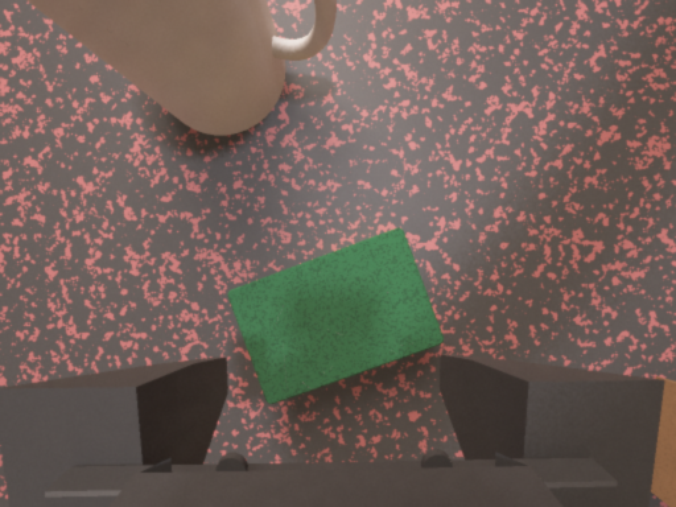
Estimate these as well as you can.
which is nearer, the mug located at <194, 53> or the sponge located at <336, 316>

The mug.

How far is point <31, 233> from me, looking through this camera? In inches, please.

Approximately 8.1 inches.

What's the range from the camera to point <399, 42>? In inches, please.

Approximately 7.6 inches.

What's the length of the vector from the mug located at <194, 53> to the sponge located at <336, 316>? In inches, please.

Approximately 5.4 inches.

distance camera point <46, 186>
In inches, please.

Approximately 8.0 inches.

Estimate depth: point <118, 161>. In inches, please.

Approximately 8.0 inches.

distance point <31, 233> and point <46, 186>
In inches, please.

Approximately 1.3 inches.

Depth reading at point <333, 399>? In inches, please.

Approximately 7.7 inches.

